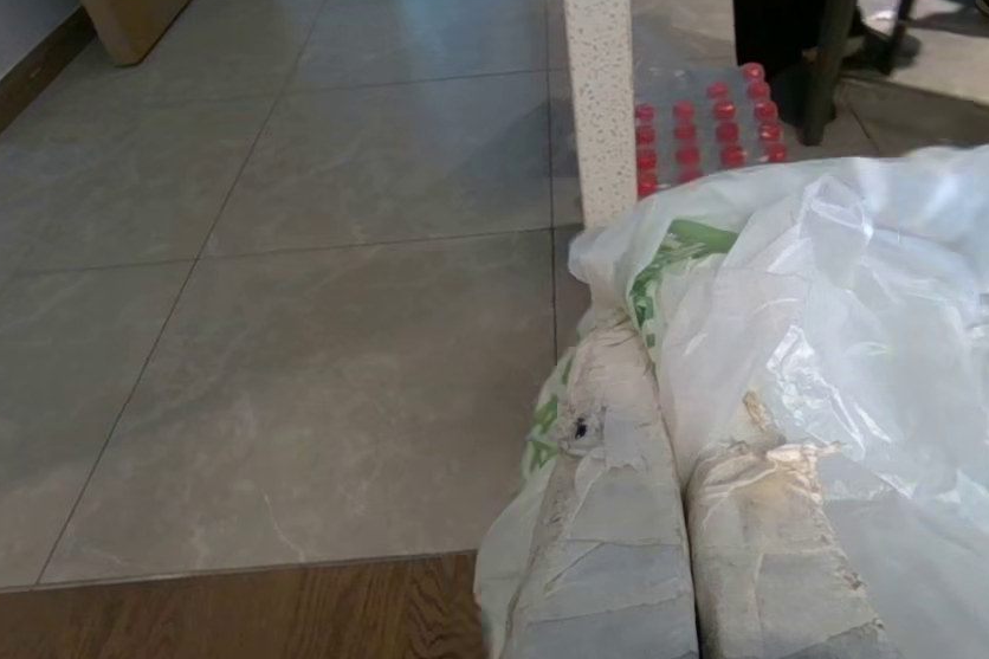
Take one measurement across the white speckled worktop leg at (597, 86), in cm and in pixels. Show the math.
True size ≈ 3.9 cm
Edge pixels: (572, 87), (632, 86)
Size in pixels = √((632 - 572)² + (87 - 86)²) = 60 px
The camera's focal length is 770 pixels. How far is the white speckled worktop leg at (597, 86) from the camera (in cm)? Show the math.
Depth = focal length · true size / size in pixels = 770 · 3.9 / 60 = 50.0 cm
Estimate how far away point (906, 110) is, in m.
1.503
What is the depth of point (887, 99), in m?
1.529
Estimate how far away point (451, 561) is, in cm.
86.7
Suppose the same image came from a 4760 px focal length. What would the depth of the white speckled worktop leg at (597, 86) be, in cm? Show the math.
Depth = focal length · true size / size in pixels = 4760 · 3.9 / 60 = 309.4 cm
